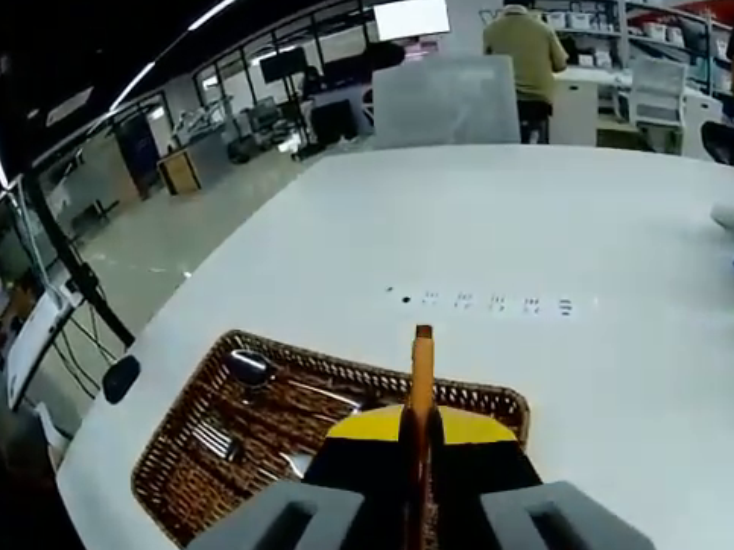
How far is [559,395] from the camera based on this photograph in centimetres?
24.7

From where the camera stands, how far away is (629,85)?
139.4 centimetres

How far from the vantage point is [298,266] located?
0.545 meters

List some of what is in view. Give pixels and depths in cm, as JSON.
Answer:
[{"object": "basket", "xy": [186, 448], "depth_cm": 30.3}]

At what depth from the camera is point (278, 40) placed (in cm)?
463.1

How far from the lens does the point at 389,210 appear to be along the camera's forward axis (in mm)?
611

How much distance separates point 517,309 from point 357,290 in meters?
0.217

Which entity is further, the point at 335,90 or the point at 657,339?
the point at 335,90

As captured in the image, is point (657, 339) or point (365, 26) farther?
point (365, 26)

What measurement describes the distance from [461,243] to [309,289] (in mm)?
242

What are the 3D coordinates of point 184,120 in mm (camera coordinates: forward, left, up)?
(4497, 3288, 2612)

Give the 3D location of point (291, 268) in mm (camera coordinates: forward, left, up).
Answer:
(549, 132, 12)

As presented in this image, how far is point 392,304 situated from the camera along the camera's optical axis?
41.2cm

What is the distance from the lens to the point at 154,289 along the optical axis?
2.472m

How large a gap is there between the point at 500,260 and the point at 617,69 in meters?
5.159

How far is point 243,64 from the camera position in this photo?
4.907 metres

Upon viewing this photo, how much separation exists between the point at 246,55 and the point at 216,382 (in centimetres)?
654.1
